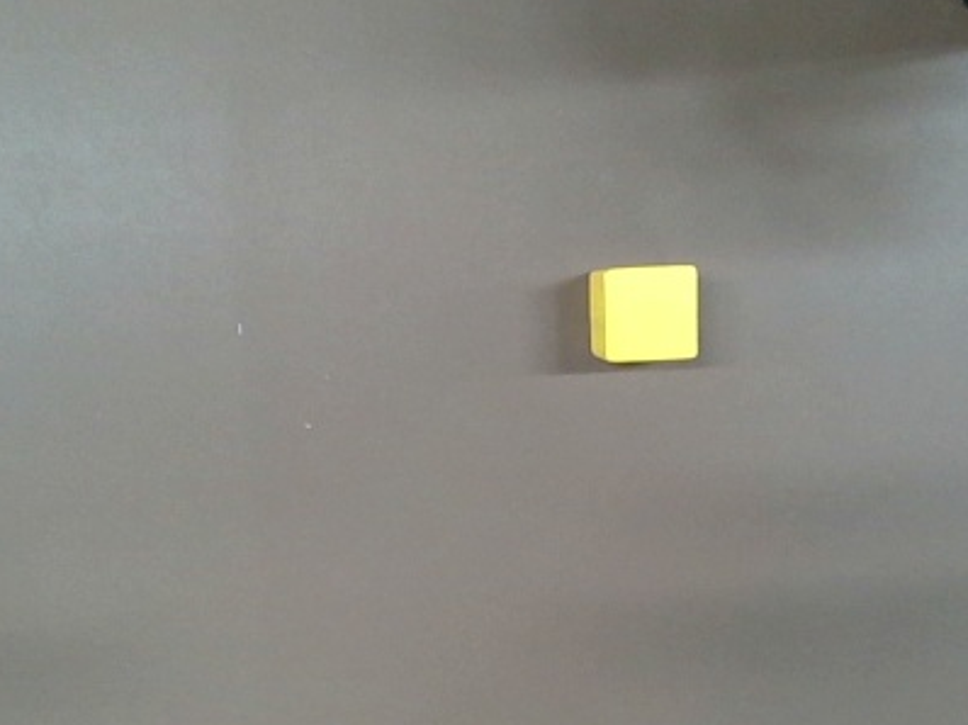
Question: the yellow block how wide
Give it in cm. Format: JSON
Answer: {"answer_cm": 5.6}

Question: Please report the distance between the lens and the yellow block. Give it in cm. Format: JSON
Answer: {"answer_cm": 49.8}

